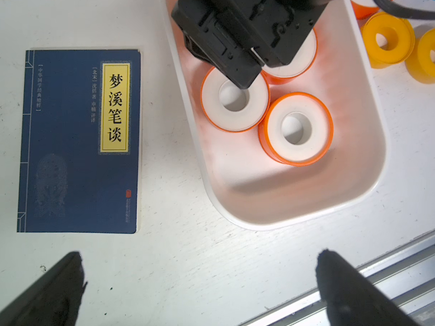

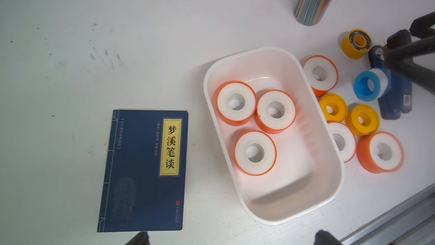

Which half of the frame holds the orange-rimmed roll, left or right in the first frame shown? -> right
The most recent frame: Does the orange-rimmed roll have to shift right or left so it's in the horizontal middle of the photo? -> left
